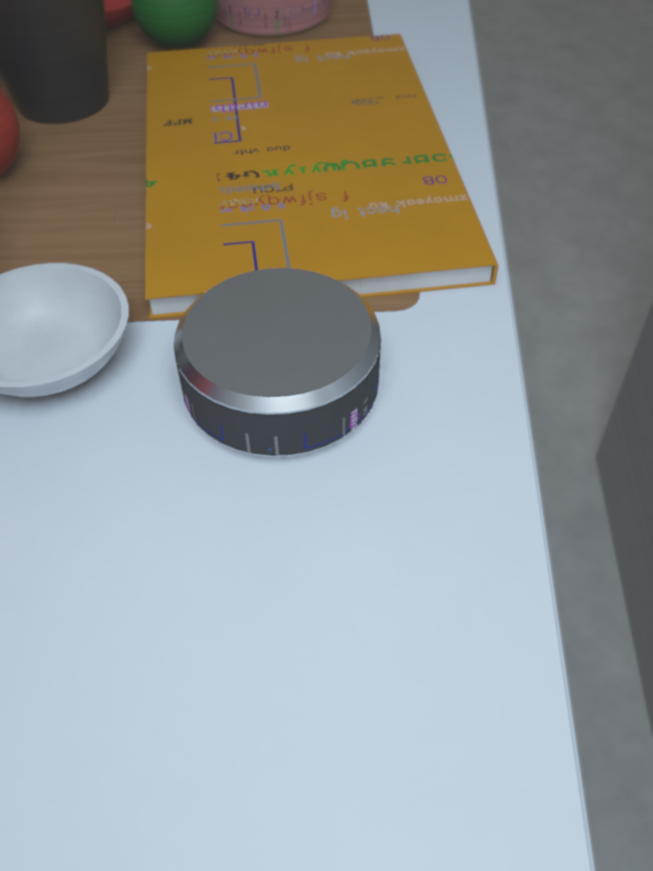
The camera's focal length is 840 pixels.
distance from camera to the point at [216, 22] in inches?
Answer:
About 23.6 in.
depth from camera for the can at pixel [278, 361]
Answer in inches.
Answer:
About 12.9 in.
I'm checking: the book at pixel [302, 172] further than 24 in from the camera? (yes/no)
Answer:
No.
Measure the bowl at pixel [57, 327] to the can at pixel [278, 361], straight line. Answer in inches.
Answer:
About 4.9 in.
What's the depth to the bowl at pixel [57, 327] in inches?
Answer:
About 15.3 in.
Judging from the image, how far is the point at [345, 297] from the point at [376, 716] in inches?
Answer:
About 6.7 in.
